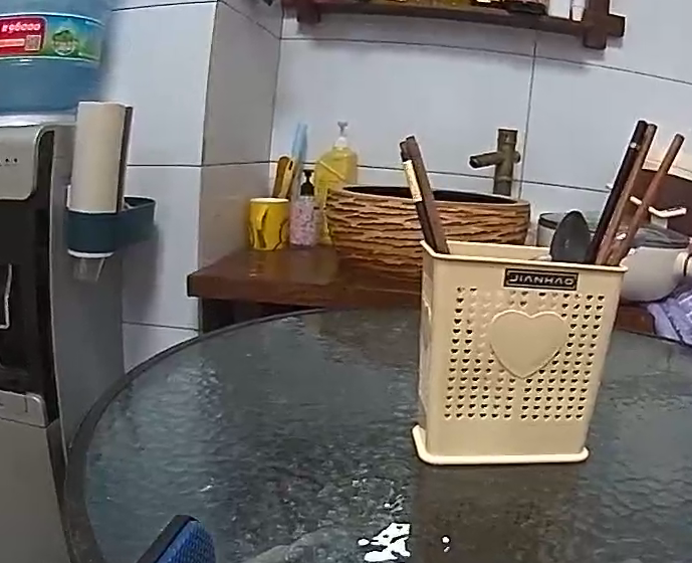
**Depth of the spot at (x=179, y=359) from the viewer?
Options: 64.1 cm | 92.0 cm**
64.1 cm

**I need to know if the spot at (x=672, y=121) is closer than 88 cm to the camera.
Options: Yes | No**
No

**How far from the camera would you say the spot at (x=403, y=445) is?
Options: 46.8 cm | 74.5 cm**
46.8 cm

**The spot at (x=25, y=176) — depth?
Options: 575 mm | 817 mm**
817 mm

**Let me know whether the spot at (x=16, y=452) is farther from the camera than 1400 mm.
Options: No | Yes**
No

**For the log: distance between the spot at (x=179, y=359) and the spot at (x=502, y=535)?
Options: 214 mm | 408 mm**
408 mm

